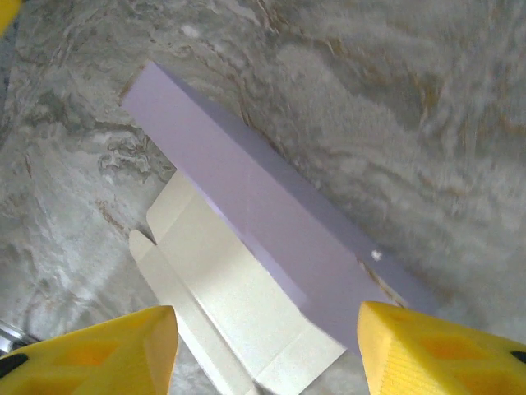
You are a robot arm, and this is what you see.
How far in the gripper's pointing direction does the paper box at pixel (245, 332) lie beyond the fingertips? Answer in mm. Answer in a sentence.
The gripper's remaining advance to be level with the paper box at pixel (245, 332) is 166 millimeters.
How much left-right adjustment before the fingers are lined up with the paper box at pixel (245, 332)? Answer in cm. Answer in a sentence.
Relative to the jaws, the side-to-side position of the paper box at pixel (245, 332) is 2 centimeters to the left.
